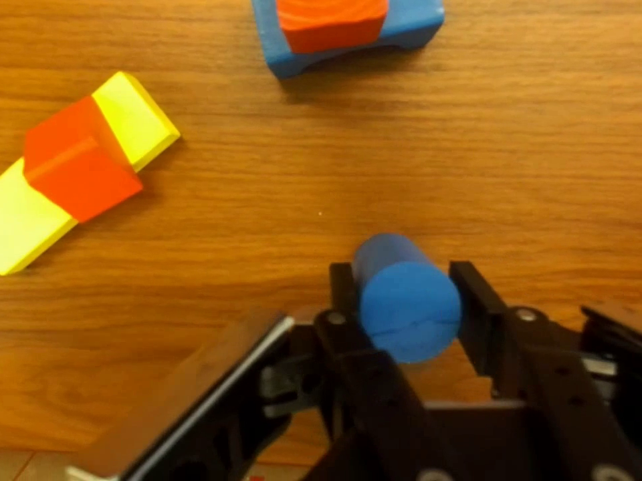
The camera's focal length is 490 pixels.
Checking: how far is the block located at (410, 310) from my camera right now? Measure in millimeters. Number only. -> 144
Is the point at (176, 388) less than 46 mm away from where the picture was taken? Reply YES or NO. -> NO
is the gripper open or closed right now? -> it's closed around the blue cylinder.
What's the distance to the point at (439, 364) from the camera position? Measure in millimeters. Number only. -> 214
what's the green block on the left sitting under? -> it's yellow, not green, and it's under a red block.
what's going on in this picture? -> a black gripper is around a blue cylinder above a wooden surface, with some red, yellow and blue blocks nearby.
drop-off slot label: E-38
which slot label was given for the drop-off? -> the drop-off slot is E-38.
